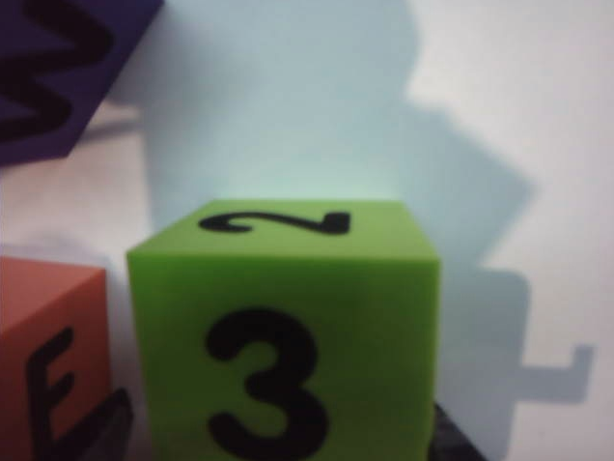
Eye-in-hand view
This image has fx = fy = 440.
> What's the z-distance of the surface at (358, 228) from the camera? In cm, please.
I'd estimate 8.5 cm.
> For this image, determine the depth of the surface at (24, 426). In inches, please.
Roughly 3.6 in from the viewpoint.
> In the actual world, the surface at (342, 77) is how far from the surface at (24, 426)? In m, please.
The distance is about 0.106 m.
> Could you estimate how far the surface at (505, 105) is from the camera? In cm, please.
Close to 10.8 cm.
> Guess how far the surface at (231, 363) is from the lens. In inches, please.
Depth: 2.8 in.
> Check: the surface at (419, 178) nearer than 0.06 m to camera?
nope
